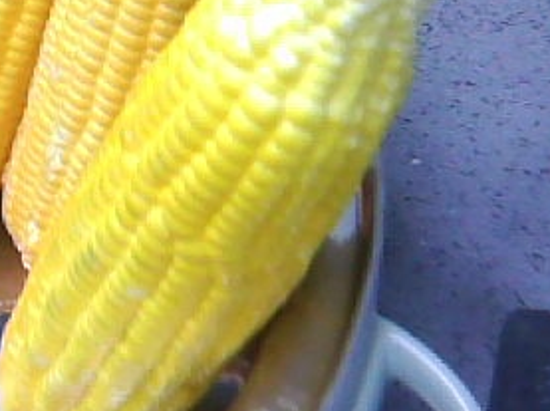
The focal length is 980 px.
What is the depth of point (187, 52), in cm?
16.6
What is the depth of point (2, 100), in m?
0.258
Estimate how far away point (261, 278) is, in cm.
18.0
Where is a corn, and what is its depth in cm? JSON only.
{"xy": [241, 143], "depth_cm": 15.8}
